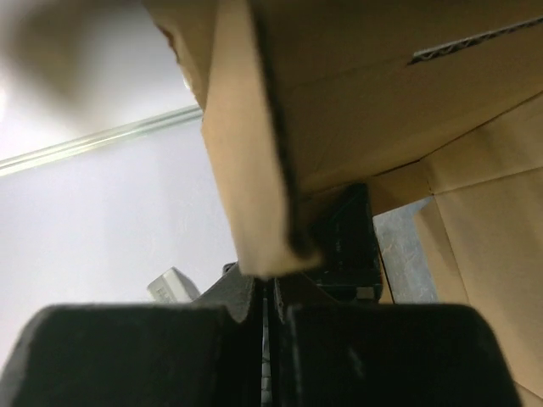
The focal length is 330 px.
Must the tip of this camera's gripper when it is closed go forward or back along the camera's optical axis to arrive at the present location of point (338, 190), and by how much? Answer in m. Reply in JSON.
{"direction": "forward", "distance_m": 0.089}

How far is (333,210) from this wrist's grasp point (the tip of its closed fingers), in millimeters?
101

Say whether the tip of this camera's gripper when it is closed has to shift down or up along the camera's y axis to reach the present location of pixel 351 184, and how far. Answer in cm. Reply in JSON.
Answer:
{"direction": "up", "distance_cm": 3.2}

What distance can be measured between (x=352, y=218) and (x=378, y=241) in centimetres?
22.1

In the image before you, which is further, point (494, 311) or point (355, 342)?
point (494, 311)

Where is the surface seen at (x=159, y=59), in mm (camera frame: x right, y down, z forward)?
(-248, -323, 738)

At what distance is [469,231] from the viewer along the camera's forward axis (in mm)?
217

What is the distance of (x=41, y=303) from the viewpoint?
82.3 cm

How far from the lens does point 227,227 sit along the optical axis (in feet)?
2.75

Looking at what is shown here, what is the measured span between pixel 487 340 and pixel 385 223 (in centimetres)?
37.0

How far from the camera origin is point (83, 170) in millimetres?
914

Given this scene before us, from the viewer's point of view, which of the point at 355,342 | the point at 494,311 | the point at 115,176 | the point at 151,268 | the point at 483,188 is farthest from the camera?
the point at 115,176

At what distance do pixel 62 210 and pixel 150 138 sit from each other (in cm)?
30.4

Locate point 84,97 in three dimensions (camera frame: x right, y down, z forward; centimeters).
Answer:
(-43.8, -25.3, 77.6)

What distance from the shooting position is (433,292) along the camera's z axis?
304 millimetres

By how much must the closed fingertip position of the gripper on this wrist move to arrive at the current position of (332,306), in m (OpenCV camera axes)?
(0.009, -0.007, -0.114)

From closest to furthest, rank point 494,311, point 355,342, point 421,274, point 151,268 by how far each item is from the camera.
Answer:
point 355,342 → point 494,311 → point 421,274 → point 151,268

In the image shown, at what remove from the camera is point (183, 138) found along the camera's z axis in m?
0.92

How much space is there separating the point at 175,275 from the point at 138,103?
733 mm

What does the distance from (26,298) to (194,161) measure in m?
0.55

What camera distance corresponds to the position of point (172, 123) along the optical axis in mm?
927

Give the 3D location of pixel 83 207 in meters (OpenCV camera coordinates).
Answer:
(-0.501, 0.009, 0.884)

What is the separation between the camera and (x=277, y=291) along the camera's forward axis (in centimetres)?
8.8

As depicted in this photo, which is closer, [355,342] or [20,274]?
[355,342]

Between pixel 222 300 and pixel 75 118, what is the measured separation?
0.93m

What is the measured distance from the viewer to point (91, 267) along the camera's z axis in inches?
32.94
